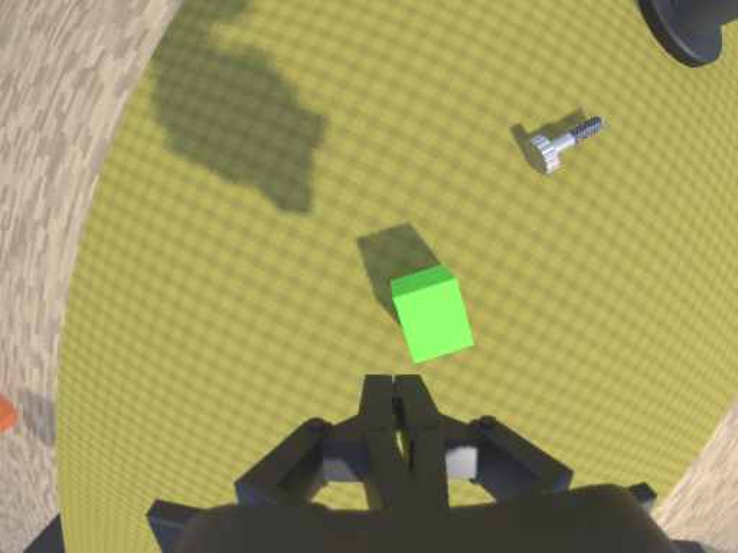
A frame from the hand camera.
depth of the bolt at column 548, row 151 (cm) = 19.2
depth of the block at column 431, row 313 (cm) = 18.7
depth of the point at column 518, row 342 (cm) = 23.7
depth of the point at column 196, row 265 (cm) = 23.3
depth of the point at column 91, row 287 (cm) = 23.9
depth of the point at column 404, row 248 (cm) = 22.8
